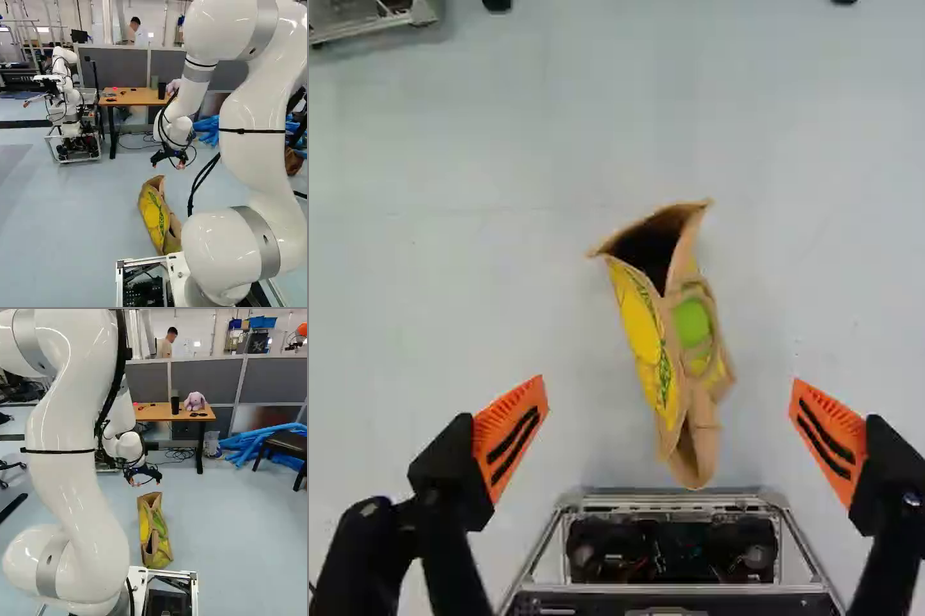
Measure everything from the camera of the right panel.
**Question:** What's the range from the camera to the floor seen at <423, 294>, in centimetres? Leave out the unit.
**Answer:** 89

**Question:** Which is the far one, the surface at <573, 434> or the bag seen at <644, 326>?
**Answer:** surface at <573, 434>

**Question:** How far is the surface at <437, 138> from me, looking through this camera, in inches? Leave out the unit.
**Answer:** 35

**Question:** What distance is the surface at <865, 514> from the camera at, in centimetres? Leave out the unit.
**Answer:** 10

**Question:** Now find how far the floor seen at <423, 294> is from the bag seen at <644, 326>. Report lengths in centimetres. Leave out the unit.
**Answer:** 62

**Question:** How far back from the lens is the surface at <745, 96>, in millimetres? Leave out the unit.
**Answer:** 738

